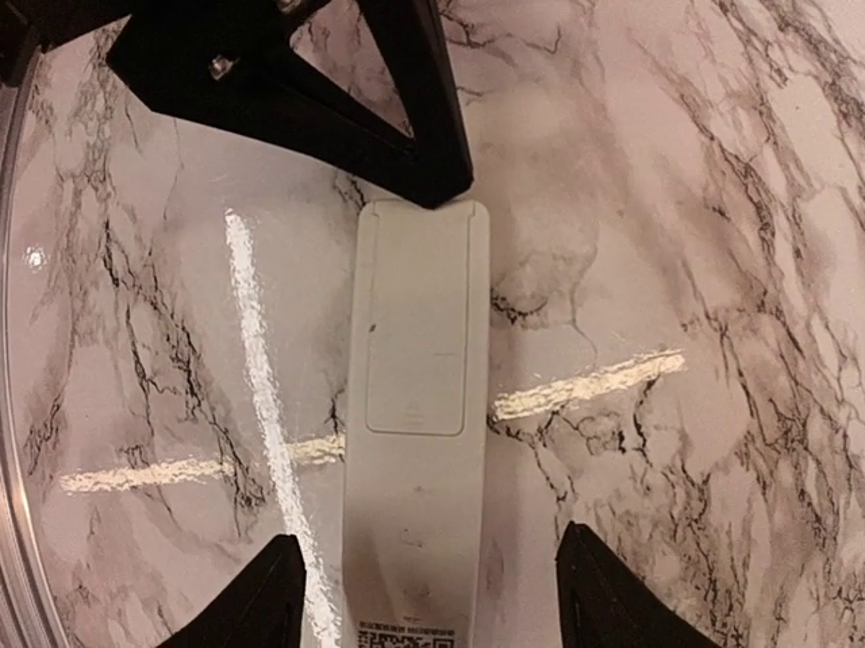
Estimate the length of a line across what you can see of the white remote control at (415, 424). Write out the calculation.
Actual size ~ 3.4 cm
Edge pixels: (348, 422), (486, 427)
Size in the image = sqrt((486 - 348)**2 + (427 - 422)**2) = 138 px
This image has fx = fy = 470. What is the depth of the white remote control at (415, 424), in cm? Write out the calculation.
Depth = focal length * actual size / size in the image = 470 * 3.4 / 138 = 11.6 cm
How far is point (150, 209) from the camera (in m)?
0.153
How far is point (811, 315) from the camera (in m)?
0.125
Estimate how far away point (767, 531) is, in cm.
11.6
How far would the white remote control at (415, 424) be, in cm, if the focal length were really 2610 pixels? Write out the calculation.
Depth = focal length * actual size / size in the image = 2610 * 3.4 / 138 = 64.3 cm
